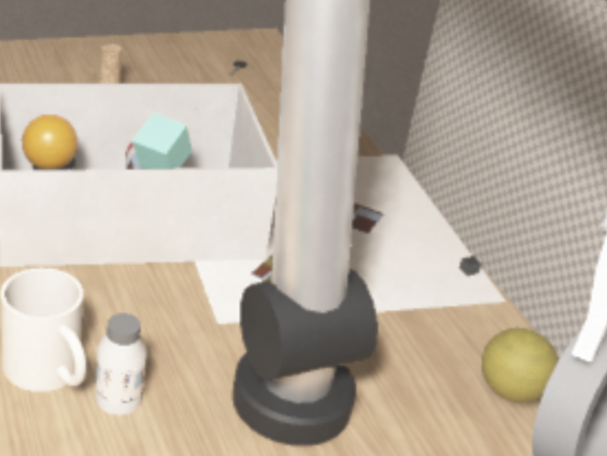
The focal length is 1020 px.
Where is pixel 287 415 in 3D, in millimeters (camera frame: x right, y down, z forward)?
(-16, 167, 925)

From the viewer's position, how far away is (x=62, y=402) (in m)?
0.938

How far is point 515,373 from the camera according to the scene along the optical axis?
99.9 centimetres

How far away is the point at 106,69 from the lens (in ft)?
4.534

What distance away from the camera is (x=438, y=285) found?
1183mm

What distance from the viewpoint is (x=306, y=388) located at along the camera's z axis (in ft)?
3.059

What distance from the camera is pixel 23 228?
3.489 feet

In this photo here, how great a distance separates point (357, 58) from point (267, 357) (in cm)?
27.4

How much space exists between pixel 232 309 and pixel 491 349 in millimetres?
266

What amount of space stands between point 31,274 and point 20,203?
0.405 feet

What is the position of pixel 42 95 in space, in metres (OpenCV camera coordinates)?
(-0.312, -0.158, 1.194)

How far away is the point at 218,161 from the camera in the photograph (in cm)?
131.3

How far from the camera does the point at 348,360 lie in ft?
3.025
